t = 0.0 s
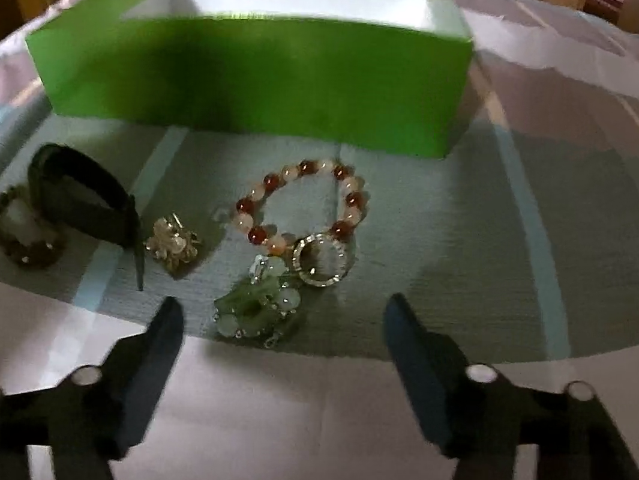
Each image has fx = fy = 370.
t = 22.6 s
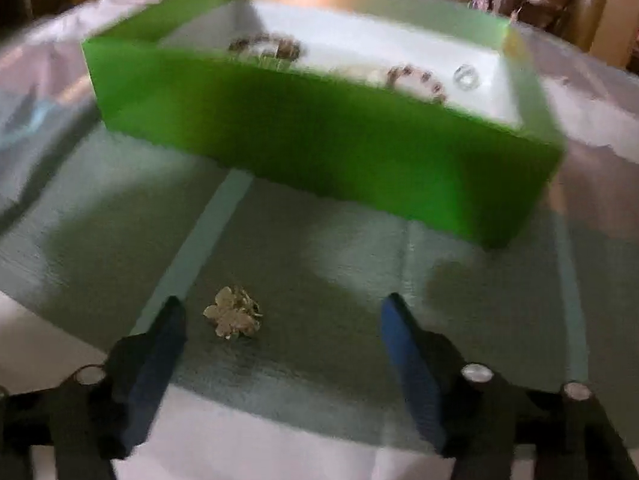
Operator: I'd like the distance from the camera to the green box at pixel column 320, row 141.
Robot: 17.9 centimeters
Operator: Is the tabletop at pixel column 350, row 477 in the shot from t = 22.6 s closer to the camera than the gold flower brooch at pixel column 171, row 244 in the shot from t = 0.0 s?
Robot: Yes
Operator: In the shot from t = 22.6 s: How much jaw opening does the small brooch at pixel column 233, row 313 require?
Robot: 2.2 centimeters
